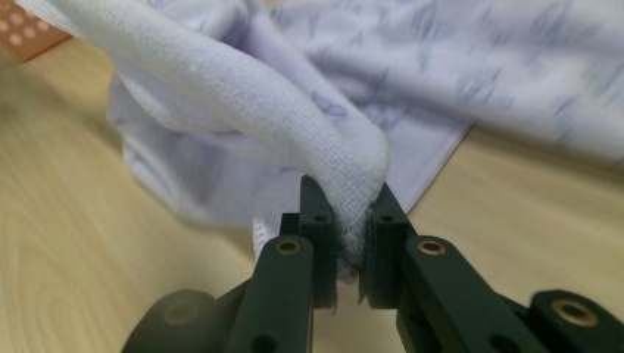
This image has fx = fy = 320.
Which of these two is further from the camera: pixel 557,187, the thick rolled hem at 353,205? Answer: pixel 557,187
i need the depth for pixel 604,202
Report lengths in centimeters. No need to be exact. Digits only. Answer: 16
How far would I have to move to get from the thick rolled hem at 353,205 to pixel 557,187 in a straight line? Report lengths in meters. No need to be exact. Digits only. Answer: 0.14
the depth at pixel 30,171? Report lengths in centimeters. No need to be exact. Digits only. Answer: 27
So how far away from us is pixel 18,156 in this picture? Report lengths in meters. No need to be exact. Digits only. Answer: 0.29
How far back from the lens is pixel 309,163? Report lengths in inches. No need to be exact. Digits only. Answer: 4
